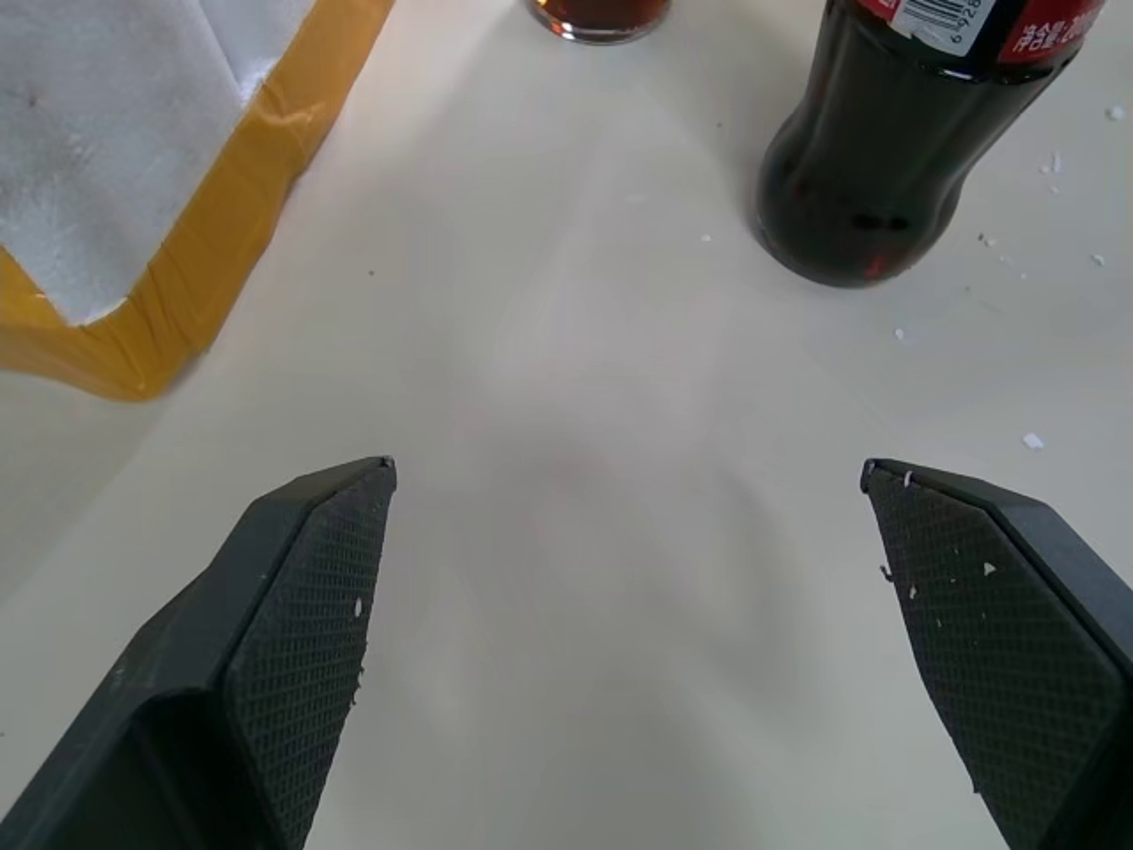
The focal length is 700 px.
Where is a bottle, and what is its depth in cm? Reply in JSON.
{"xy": [917, 84], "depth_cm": 14.5}
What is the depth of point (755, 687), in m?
0.15
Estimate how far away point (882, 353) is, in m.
0.19
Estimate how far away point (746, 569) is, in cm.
16.0
